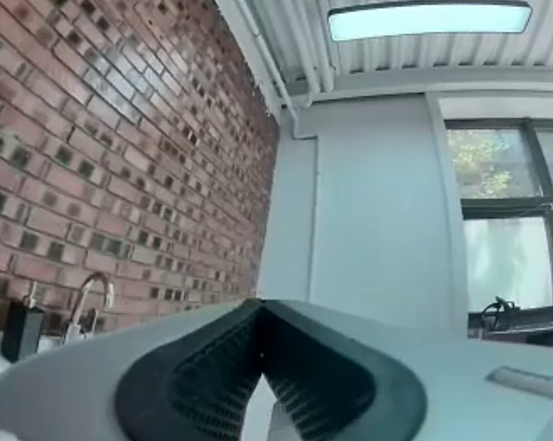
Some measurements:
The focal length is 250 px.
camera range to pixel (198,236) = 1.154 m
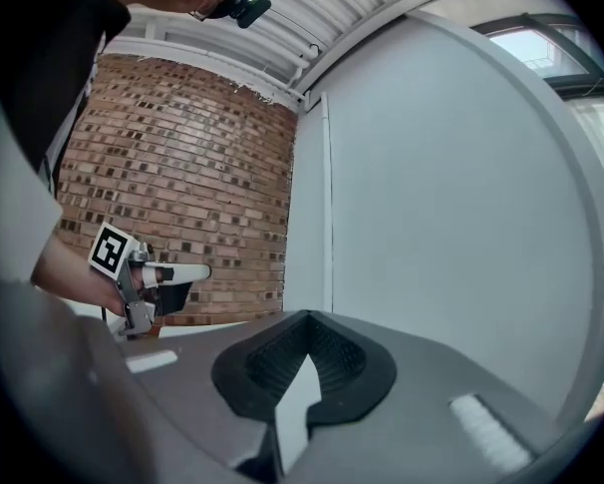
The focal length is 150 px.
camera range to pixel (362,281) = 0.509 m
